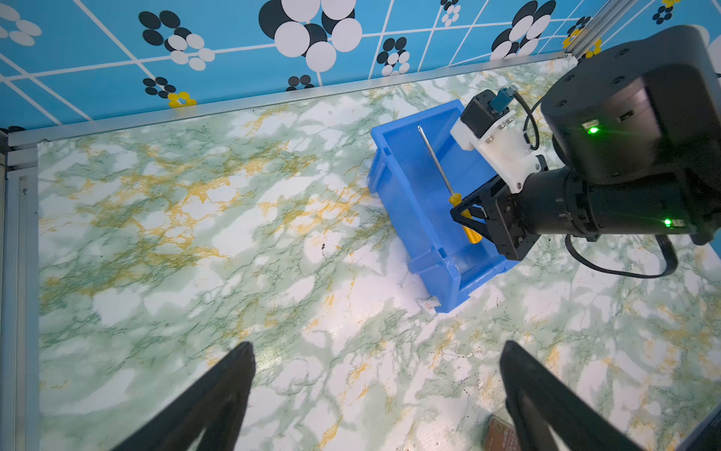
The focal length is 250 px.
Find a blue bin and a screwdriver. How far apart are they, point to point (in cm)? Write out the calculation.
Blue bin: at (466, 262), depth ≈ 41.5 cm
Screwdriver: at (474, 237), depth ≈ 31.1 cm
Gap in the image plane ≈ 5.7 cm
Depth gap = 41.5 − 31.1 = 10.4 cm
Straight-line distance = √(gap in the image plane² + depth gap²) = √(5.7² + 10.4²) = 11.9 cm
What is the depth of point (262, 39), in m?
0.384
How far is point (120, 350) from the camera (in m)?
0.290
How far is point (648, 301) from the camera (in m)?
0.465
